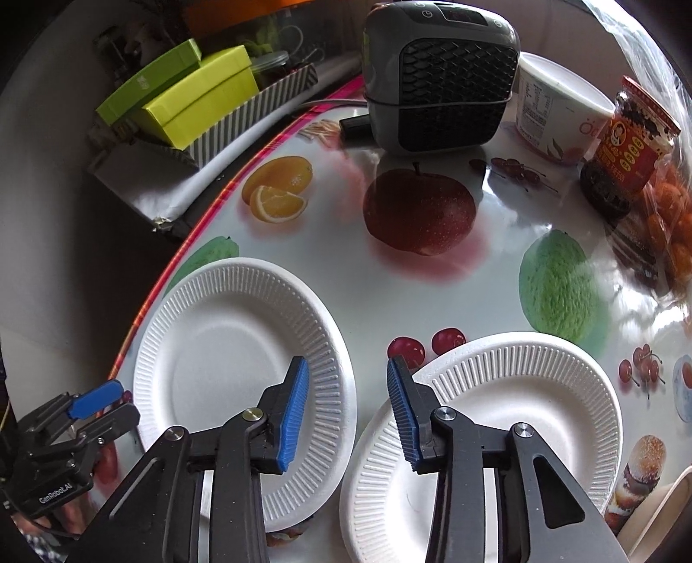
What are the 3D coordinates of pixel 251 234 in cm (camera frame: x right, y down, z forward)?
(-7.3, -4.7, 19.4)

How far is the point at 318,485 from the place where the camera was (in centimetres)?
10.7

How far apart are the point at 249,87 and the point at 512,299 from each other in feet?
1.284

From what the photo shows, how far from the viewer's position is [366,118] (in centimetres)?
20.9

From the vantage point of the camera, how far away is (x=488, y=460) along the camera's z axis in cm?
6.2

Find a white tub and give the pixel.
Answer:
[558,113]

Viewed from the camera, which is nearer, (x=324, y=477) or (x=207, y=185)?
(x=324, y=477)

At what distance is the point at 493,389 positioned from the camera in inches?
4.67

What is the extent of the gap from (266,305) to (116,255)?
96.1cm

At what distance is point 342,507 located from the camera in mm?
103

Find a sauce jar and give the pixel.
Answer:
(627,147)

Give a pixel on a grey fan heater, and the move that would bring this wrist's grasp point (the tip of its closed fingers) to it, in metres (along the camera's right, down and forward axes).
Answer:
(441, 78), offset (0.060, -0.173, -0.010)

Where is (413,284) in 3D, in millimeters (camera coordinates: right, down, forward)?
(42, -6, 159)

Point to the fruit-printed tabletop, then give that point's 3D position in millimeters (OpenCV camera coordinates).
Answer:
[337, 260], at (-5, -22, 174)

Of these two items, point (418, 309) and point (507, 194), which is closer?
point (418, 309)

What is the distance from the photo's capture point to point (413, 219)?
0.176 m

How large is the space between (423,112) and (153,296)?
26.4cm

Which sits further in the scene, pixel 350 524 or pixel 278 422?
pixel 350 524

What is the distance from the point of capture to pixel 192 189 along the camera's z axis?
0.257 metres

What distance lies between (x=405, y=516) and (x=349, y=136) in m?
0.290

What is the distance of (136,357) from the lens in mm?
174
